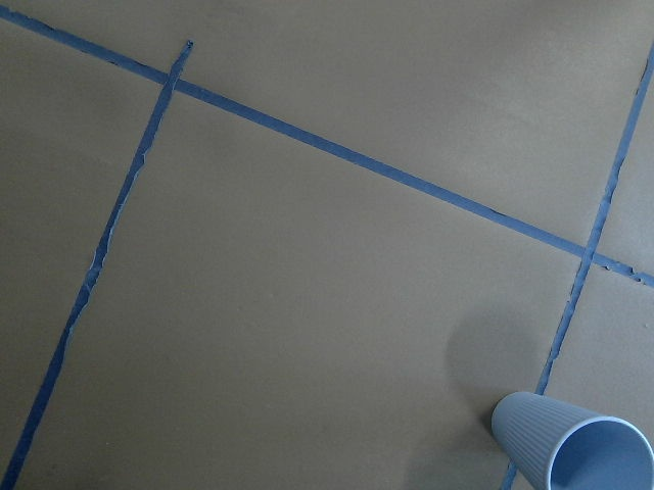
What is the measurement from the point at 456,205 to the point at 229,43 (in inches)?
9.42

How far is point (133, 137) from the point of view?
0.387 meters

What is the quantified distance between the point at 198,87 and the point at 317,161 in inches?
4.54

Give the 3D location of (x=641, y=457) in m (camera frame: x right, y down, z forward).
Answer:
(0.226, 0.152, 0.340)

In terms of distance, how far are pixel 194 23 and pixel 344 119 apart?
0.147 metres

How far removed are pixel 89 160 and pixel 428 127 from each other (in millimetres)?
286

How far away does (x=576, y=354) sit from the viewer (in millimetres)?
438

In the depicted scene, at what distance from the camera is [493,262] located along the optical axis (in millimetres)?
427

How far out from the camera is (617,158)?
44.5cm

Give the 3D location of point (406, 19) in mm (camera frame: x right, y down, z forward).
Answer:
(69, -201, 418)

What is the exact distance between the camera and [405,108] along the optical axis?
0.417 m

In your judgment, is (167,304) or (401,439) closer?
(167,304)

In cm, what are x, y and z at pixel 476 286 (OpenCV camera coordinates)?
(13.3, 3.5, 42.5)

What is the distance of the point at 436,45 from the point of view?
0.422m

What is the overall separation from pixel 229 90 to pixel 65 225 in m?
0.171

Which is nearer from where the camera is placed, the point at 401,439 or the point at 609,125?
the point at 401,439

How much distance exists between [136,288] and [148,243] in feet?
0.124

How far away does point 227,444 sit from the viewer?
0.394 m

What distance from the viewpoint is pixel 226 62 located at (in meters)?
0.397

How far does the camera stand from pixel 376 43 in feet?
1.359
